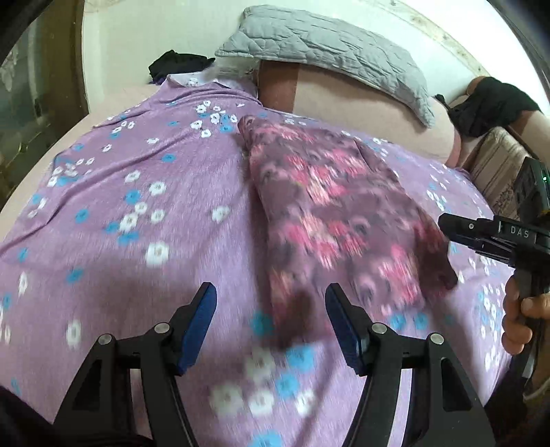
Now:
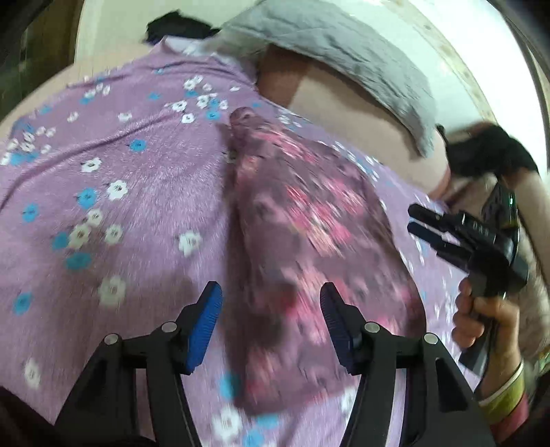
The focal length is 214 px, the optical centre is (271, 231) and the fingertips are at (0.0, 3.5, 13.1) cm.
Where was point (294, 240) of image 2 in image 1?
[294, 190]
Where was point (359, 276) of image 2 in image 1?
[358, 215]
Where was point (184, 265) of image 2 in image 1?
[217, 229]
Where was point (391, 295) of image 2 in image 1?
[398, 225]
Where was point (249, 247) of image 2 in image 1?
[263, 203]
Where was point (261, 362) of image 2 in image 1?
[279, 284]
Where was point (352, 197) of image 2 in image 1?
[352, 161]
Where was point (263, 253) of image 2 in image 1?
[271, 202]
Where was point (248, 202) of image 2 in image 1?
[258, 174]
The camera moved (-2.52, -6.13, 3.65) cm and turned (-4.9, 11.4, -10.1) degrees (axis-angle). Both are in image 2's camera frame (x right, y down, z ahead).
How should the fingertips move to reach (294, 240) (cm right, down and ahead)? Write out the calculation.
Same point in image 1: (294, 190)
Lens distortion: small
Without the rotation = (294, 190) rotated by (4.9, -11.4, 10.1) degrees = (260, 172)
Disparity in y = 172 - 240 = -68 px
Pixels from centre = 172 - 231 = -59 px
Depth = (focal length × move down - pixels from centre × move ahead) / disparity = (214 × (-6.13) - (-59) × 3.65) / (-68) = (-1311.82 - (-215.35)) / (-68) = -1096.47 / (-68) = 16.1 cm
Right of the camera = (x - centre x) × depth / focal length = (294 - 271) × 16.1 / 214 = 1.7 cm
Down from the camera = (y - centre y) × depth / focal length = (240 - 231) × 16.1 / 214 = 0.7 cm
From the fingertips = (right, down, depth) - fingertips = (1.7, 0.7, 16.1) - (0.0, 3.5, 13.1) = (1.7, -2.8, 3.0) cm
Between the fingers? no
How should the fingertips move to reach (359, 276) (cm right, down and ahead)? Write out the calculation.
Same point in image 1: (358, 215)
Lens distortion: small
Without the rotation = (358, 215) rotated by (4.9, -11.4, 10.1) degrees = (315, 209)
Disparity in y = 209 - 276 = -67 px
Pixels from centre = 209 - 231 = -22 px
Depth = (focal length × move down - pixels from centre × move ahead) / disparity = (214 × (-6.13) - (-22) × 3.65) / (-67) = (-1311.82 - (-80.3)) / (-67) = -1231.52 / (-67) = 18.4 cm
Right of the camera ≈ 8.2 cm
Down from the camera ≈ 4.2 cm
From the fingertips = (right, down, depth) - fingertips = (8.2, 4.2, 18.4) - (0.0, 3.5, 13.1) = (8.2, 0.7, 5.3) cm
Between the fingers? no
